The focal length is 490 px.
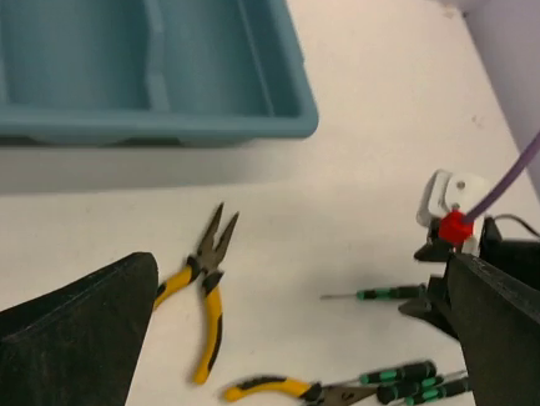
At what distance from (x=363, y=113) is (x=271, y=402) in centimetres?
38.3

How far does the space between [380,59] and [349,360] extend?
441 millimetres

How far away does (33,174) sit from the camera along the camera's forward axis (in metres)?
0.400

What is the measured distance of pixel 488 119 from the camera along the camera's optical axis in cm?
80.6

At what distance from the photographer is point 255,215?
0.490 metres

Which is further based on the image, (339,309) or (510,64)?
(510,64)

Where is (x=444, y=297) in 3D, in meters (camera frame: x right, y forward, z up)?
(0.134, 0.362, -0.073)

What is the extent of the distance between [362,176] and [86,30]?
1.088 ft

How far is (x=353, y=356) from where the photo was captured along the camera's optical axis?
484 millimetres

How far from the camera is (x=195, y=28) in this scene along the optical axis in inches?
20.65

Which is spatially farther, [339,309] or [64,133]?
[339,309]

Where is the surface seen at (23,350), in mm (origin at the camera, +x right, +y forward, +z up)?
(-43, 89, -26)

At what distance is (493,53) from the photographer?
0.901 m

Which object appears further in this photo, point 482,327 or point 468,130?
point 468,130

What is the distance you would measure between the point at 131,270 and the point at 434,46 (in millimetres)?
790

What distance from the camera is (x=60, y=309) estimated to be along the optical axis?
102 millimetres

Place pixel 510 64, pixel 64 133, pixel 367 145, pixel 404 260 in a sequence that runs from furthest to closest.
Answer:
pixel 510 64 → pixel 367 145 → pixel 404 260 → pixel 64 133

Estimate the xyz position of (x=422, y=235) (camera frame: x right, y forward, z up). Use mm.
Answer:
(195, 606, -41)

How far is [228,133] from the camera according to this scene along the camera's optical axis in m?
0.405

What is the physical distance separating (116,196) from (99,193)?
0.014 m

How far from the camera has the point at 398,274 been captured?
55.9 centimetres

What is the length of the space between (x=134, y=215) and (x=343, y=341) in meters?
0.236

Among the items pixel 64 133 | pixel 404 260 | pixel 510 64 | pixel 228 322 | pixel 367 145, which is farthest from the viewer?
pixel 510 64
